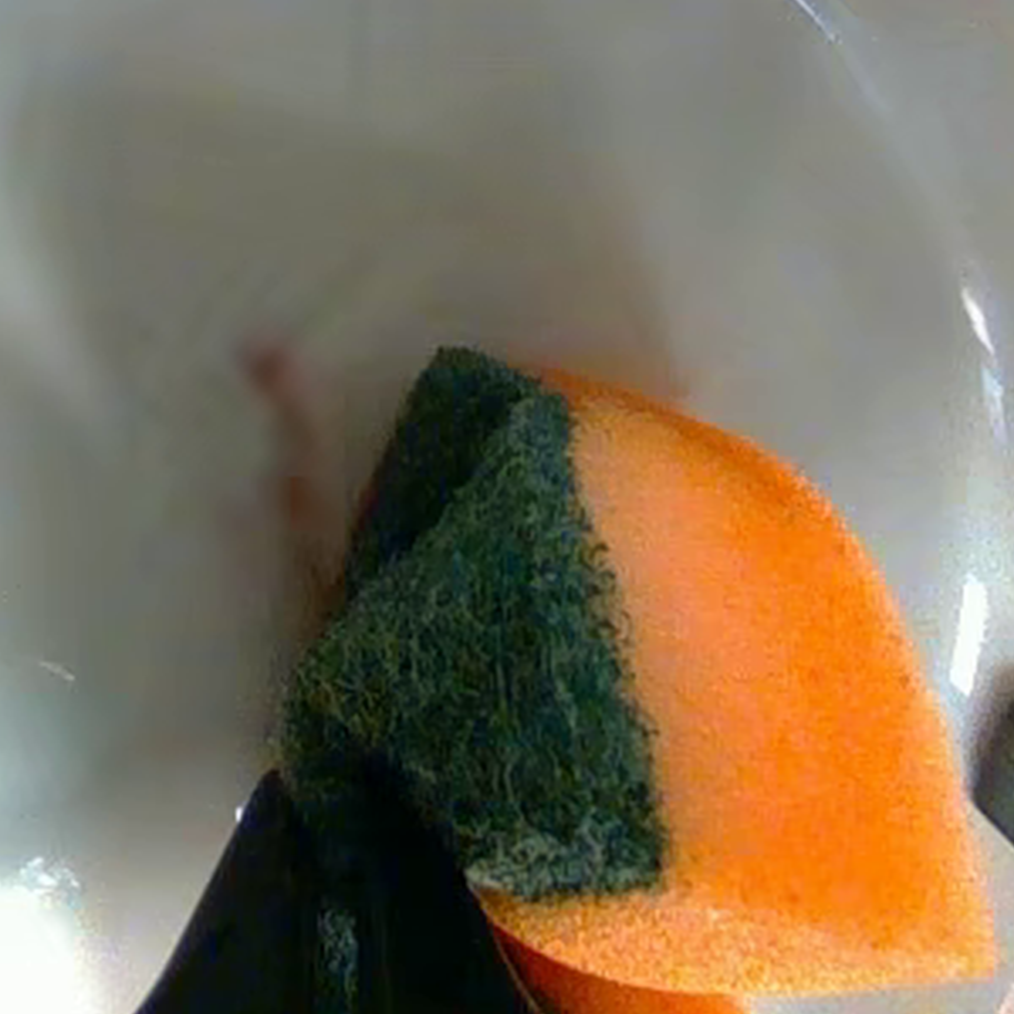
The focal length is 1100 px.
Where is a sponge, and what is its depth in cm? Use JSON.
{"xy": [610, 660], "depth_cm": 7.1}
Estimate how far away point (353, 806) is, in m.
0.08
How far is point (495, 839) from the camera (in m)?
0.07
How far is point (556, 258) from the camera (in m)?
0.10
